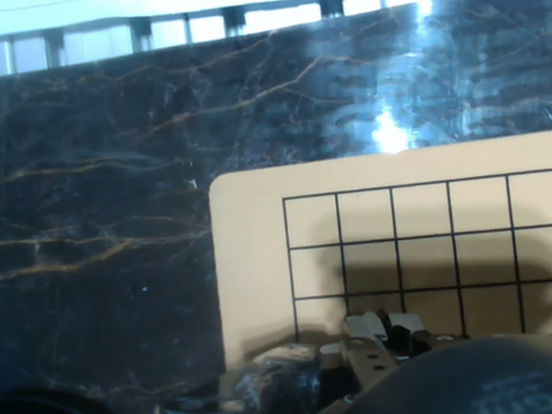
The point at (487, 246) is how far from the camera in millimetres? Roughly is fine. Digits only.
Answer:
220
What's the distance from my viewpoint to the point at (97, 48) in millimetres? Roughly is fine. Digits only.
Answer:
254
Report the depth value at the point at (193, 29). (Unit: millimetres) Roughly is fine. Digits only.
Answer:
245
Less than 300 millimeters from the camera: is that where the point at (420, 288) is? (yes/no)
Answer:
Yes.
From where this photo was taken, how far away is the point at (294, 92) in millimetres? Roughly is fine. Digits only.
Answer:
236
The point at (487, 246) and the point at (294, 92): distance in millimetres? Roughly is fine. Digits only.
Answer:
106
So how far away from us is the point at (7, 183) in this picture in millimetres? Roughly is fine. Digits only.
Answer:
261
